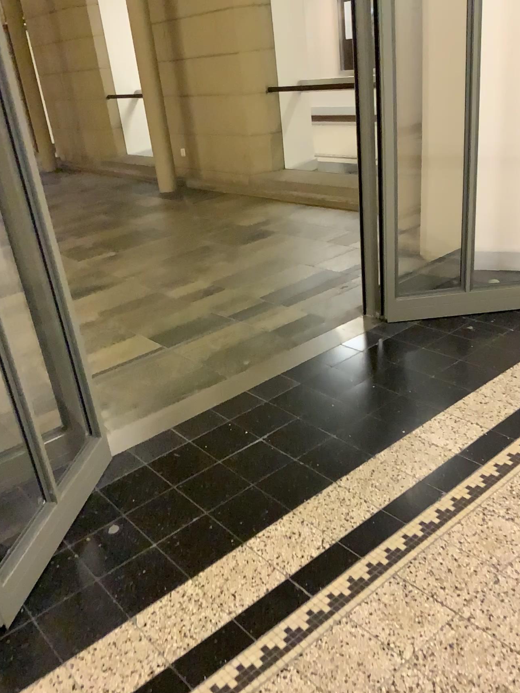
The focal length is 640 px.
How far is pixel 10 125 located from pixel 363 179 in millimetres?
1755

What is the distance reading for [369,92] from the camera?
2.95 m

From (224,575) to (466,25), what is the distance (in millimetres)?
2402

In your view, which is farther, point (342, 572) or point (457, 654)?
point (342, 572)

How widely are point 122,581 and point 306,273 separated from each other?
106 inches

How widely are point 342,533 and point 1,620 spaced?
3.32 feet

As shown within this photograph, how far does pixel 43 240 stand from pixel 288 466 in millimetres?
1162

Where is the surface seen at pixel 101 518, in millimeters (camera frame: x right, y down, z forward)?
(-534, 576, 2152)

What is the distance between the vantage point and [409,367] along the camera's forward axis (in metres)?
2.86

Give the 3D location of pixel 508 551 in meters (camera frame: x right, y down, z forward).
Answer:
(0.71, 0.58, 1.83)

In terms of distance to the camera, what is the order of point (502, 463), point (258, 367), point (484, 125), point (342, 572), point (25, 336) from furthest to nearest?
point (484, 125), point (258, 367), point (502, 463), point (25, 336), point (342, 572)

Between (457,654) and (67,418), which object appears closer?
(457,654)

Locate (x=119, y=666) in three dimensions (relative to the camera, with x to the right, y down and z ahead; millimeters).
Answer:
(-360, 816, 1634)

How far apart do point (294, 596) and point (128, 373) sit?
1.64 m

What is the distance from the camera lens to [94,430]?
7.96 ft

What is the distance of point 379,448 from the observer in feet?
7.71

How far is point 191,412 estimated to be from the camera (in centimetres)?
273

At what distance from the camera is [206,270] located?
4498 millimetres

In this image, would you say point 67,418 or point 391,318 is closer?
point 67,418

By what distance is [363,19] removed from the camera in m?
2.84

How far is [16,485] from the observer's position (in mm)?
2086

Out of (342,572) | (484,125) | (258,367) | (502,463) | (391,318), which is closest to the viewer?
(342,572)

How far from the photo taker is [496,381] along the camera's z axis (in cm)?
266
